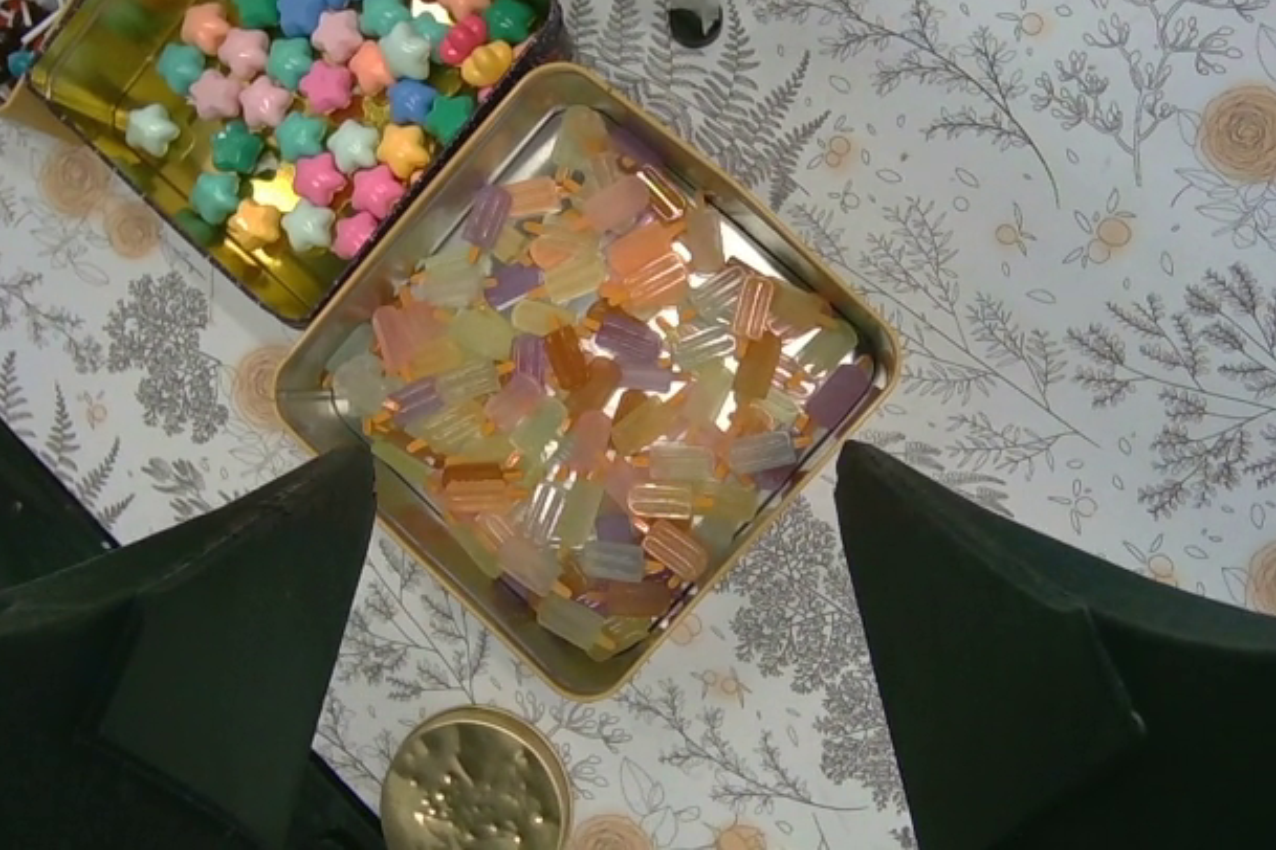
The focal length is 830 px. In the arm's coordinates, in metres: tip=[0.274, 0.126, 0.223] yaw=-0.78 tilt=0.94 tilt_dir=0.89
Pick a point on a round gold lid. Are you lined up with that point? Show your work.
Round gold lid: at (474, 781)
Going straight down, the gripper lands at: (672, 434)
Error right in the picture ≈ -0.086 m
Error up in the picture ≈ -0.151 m
Picture right, in the arm's axes = (cos(yaw), sin(yaw)) = (cos(-0.78), sin(-0.78)) = (0.711, -0.703)
Picture up, in the arm's axes = (-sin(yaw), cos(yaw)) = (0.703, 0.711)
Move = error right × picture right + error up × picture up = -0.086 × (0.711, -0.703) + (-0.151) × (0.703, 0.711) = (-0.167, -0.047) m
Target = tip + move = (0.274, 0.126) + (-0.167, -0.047) = (0.107, 0.079) m
Distance to move = √((-0.167)² + (-0.047)²) = 0.173 m
Lined up (within 0.02 m)? 0.173 ≥ 0.02, so no
